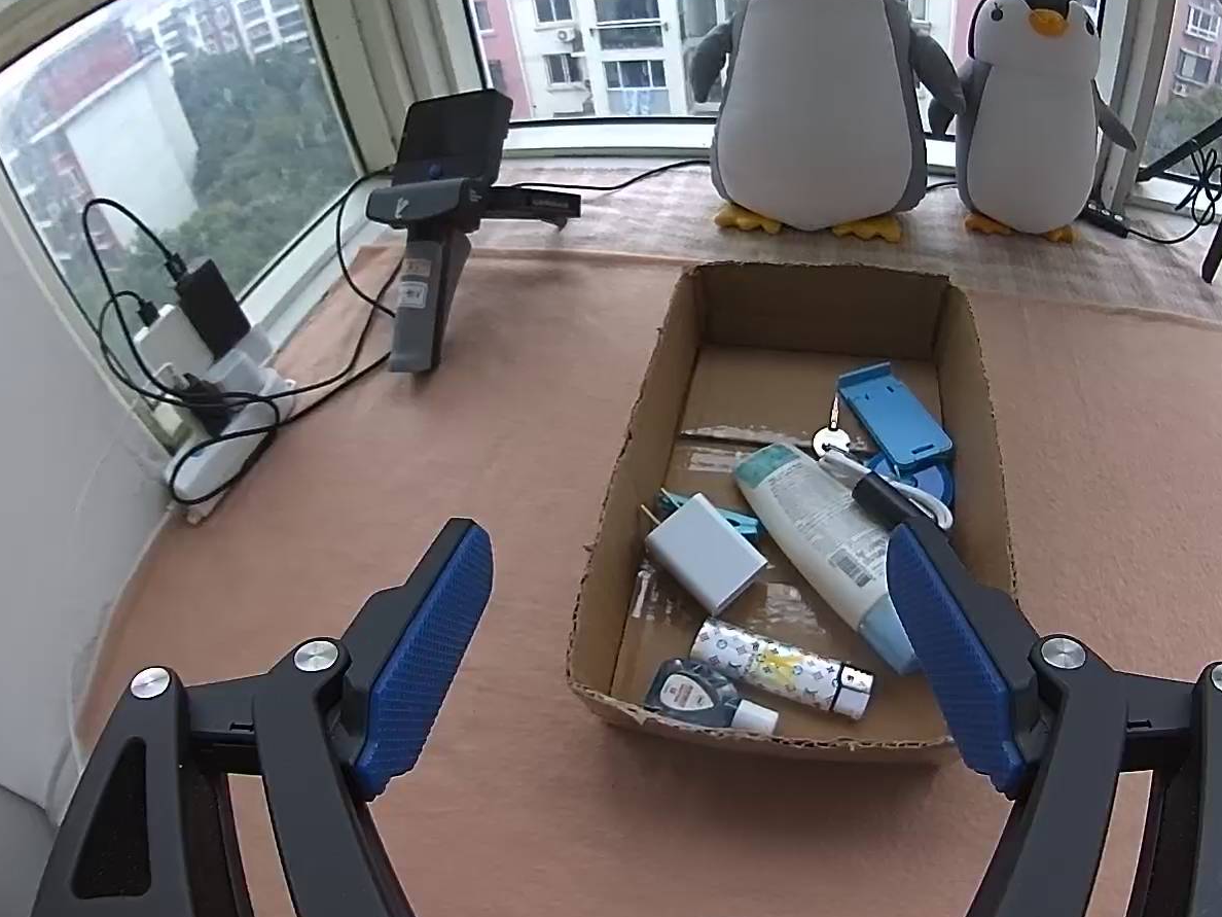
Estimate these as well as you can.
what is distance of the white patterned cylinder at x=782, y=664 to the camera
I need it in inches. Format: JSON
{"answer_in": 9.6}
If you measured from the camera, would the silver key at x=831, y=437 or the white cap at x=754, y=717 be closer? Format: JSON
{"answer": "white cap"}
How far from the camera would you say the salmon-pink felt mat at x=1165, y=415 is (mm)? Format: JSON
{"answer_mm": 340}
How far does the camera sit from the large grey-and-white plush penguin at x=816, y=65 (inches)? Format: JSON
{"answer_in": 15.3}
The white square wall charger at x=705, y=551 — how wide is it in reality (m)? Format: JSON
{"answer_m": 0.048}
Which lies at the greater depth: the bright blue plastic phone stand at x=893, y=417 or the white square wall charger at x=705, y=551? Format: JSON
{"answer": "bright blue plastic phone stand"}
